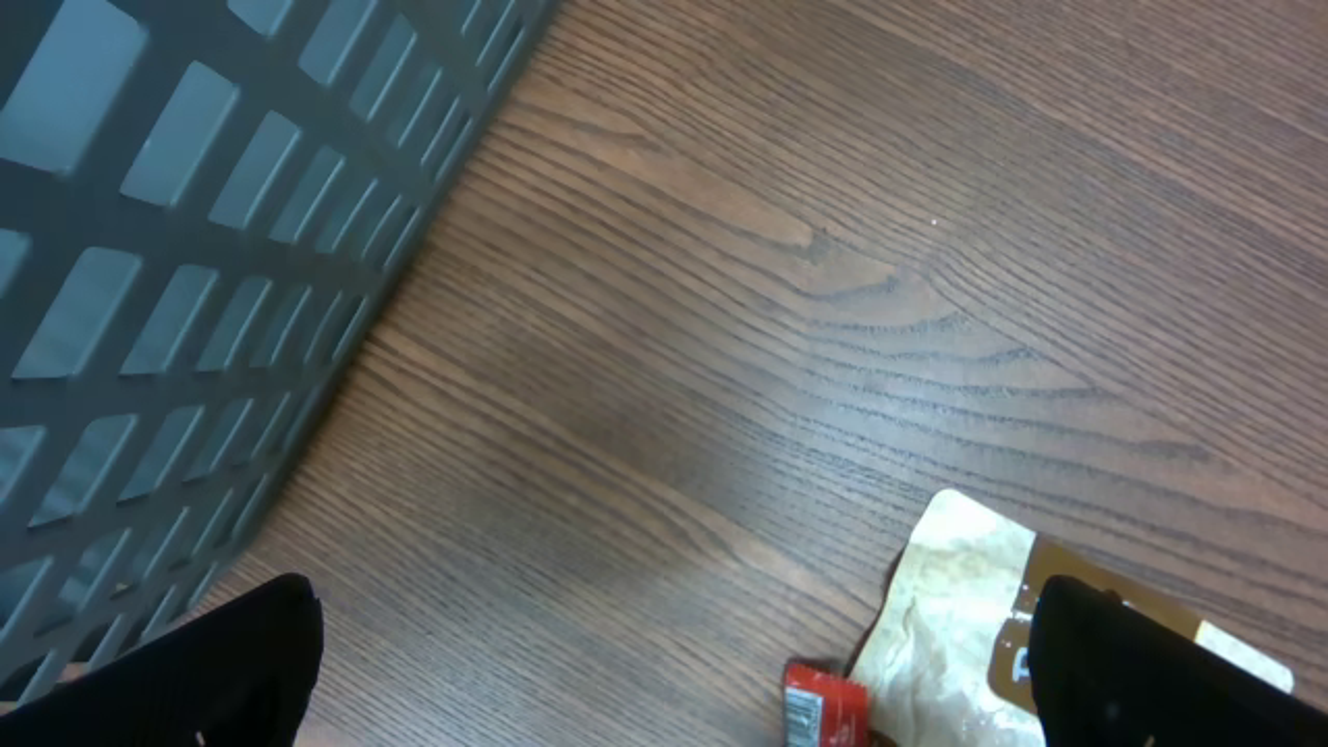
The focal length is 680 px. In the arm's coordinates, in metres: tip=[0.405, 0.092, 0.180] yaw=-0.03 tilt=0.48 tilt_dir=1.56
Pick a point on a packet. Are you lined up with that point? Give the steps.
Packet: pixel (938, 667)
Spot straight below the gripper: (667, 468)
Gap right in the picture ≈ 0.108 m
Gap up in the picture ≈ -0.076 m
Picture right, in the arm's axes = (cos(yaw), sin(yaw)) = (cos(-0.03), sin(-0.03)) = (1.000, -0.030)
Picture up, in the arm's axes = (-sin(yaw), cos(yaw)) = (0.030, 1.000)
Move = gap right * picture right + gap up * picture up = 0.108 * (1.000, -0.030) + (-0.076) * (0.030, 1.000) = (0.106, -0.079) m
Goal = tip + move = (0.405, 0.092) + (0.106, -0.079) = (0.511, 0.013) m
Distance to move = sqrt(0.106^2 + (-0.079)^2) = 0.132 m
Lined up (within 0.02 m)? 0.132 >= 0.02, so no
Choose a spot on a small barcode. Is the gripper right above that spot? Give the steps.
Small barcode: pixel (799, 702)
Spot straight below the gripper: (667, 468)
Gap right in the picture ≈ 0.056 m
Gap up in the picture ≈ -0.094 m
Picture right, in the arm's axes = (cos(yaw), sin(yaw)) = (cos(-0.03), sin(-0.03)) = (1.000, -0.030)
Picture up, in the arm's axes = (-sin(yaw), cos(yaw)) = (0.030, 1.000)
Move = gap right * picture right + gap up * picture up = 0.056 * (1.000, -0.030) + (-0.094) * (0.030, 1.000) = (0.053, -0.096) m
Goal = tip + move = (0.405, 0.092) + (0.053, -0.096) = (0.458, -0.004) m
Distance to move = sqrt(0.053^2 + (-0.096)^2) = 0.110 m
Lined up (within 0.02 m)? 0.110 >= 0.02, so no
